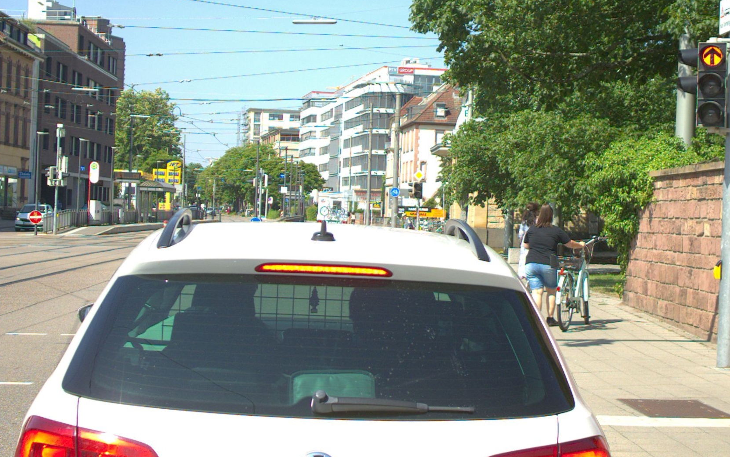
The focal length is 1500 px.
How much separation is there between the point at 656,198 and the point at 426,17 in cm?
822

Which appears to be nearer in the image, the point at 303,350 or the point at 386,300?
the point at 303,350

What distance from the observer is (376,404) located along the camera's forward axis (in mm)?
3746

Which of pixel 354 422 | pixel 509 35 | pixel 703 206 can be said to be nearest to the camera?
pixel 354 422

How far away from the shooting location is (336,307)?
3.91m

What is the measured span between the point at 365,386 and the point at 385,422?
0.47 feet

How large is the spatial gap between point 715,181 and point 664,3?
8346mm

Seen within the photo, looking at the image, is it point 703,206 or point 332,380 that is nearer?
point 332,380

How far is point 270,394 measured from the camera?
3.79 meters

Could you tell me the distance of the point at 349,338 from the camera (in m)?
3.69

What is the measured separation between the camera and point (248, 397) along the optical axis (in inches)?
149

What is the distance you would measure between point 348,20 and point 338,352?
54516 millimetres

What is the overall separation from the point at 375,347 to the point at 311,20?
54702 mm

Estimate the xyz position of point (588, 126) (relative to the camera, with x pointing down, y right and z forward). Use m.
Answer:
(-2.56, 5.65, 38.00)

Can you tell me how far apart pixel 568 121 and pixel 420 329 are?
35244 mm

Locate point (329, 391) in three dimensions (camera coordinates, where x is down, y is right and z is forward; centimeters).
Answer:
(41, -9, 376)

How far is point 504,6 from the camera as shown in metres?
26.3

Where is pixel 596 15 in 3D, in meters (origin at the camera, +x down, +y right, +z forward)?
(-3.64, 3.99, 25.86)

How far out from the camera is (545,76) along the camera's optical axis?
96.8 ft

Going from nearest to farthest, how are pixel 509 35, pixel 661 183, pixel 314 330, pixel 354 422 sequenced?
pixel 354 422 → pixel 314 330 → pixel 661 183 → pixel 509 35

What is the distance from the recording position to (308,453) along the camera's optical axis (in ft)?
11.9

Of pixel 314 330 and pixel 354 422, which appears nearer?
pixel 354 422

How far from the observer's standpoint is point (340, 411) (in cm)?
381
